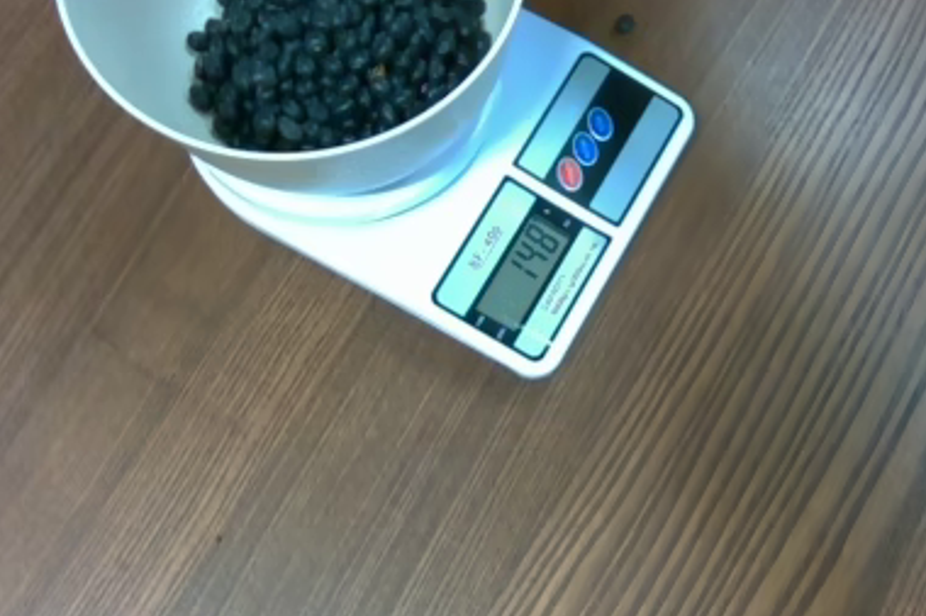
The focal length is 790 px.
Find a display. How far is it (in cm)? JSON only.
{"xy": [534, 254], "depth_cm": 35.1}
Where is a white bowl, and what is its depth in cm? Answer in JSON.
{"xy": [127, 20], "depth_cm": 29.6}
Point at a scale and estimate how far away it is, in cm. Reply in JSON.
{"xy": [486, 242], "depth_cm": 34.6}
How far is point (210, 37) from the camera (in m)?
0.325
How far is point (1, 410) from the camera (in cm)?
34.6
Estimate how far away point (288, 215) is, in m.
0.335
